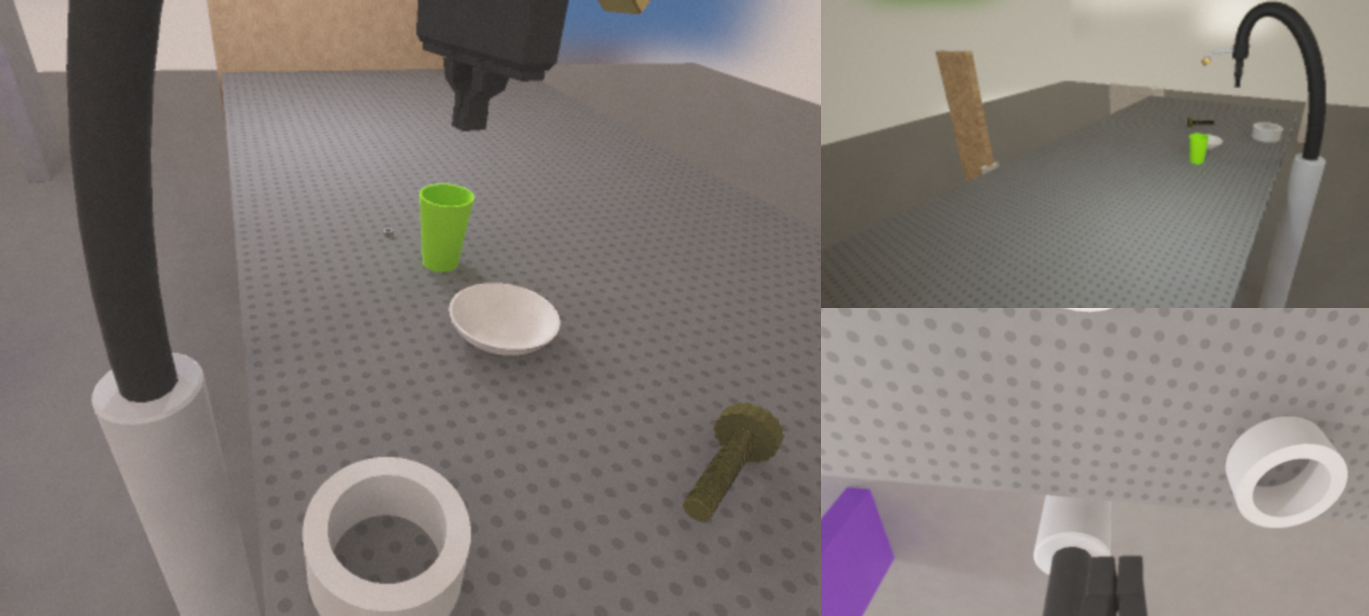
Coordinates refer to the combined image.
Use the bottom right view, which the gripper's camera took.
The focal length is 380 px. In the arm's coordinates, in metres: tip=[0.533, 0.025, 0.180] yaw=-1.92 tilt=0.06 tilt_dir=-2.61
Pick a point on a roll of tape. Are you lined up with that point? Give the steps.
Roll of tape: pixel (1294, 492)
Going straight down, the gripper lands at: (1117, 332)
Offset right in the image ≈ 0.181 m
Offset up in the image ≈ -0.168 m
Image right, in the arm's axes = (cos(yaw), sin(yaw)) = (cos(-1.92), sin(-1.92)) = (-0.342, -0.940)
Image up, in the arm's axes = (-sin(yaw), cos(yaw)) = (0.940, -0.342)
Move = offset right × image right + offset up × image up = 0.181 × (-0.342, -0.940) + (-0.168) × (0.940, -0.342) = (-0.220, -0.113) m
Target = tip + move = (0.533, 0.025) + (-0.220, -0.113) = (0.313, -0.088) m
Length of the move = √((-0.220)² + (-0.113)²) = 0.247 m
Lined up (within 0.02 m)? 0.247 ≥ 0.02, so no
